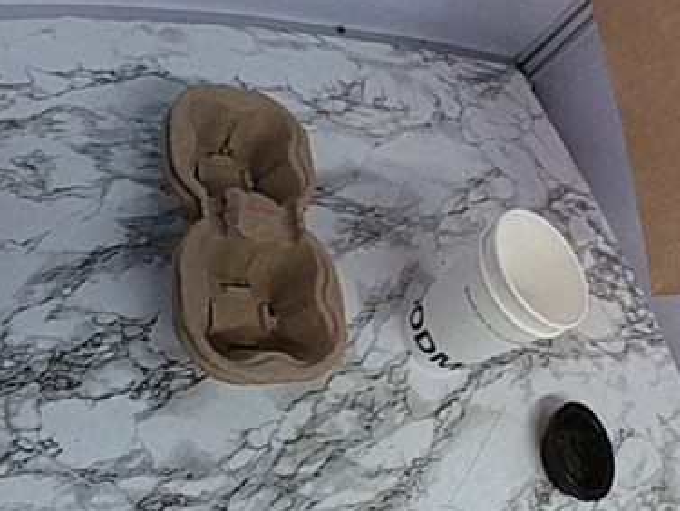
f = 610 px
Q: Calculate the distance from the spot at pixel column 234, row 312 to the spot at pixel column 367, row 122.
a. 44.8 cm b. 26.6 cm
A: b. 26.6 cm
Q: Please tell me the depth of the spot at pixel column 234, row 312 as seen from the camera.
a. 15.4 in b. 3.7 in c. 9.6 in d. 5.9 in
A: a. 15.4 in
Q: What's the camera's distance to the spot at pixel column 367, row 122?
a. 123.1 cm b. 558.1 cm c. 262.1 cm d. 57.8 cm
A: d. 57.8 cm
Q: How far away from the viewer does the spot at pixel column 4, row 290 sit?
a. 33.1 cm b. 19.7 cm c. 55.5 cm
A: a. 33.1 cm
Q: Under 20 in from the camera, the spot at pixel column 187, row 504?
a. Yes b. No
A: a. Yes
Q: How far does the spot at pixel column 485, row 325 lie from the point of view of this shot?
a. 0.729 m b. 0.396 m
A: b. 0.396 m
